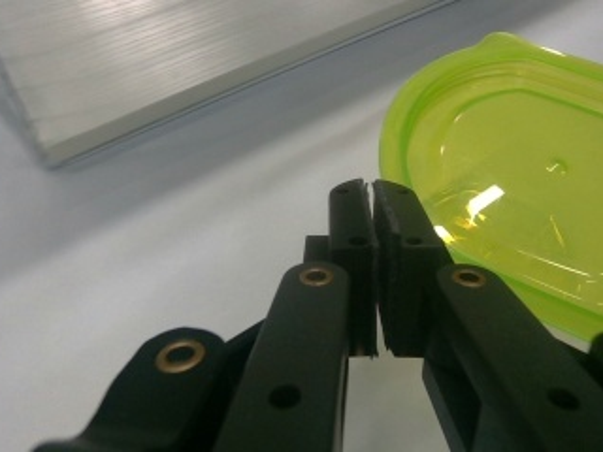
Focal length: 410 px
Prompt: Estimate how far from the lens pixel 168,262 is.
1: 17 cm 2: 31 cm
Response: 1: 17 cm

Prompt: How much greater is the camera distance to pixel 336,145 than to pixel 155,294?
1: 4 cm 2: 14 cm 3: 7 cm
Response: 1: 4 cm

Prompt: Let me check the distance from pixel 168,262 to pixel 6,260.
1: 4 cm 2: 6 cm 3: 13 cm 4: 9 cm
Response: 2: 6 cm

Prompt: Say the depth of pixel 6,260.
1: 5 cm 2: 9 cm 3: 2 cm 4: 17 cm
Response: 4: 17 cm

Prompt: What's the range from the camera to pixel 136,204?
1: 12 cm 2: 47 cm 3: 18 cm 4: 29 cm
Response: 3: 18 cm

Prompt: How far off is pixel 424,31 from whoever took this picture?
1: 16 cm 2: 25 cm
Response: 2: 25 cm

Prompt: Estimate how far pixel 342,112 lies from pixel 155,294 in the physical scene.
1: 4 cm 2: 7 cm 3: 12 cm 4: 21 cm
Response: 3: 12 cm

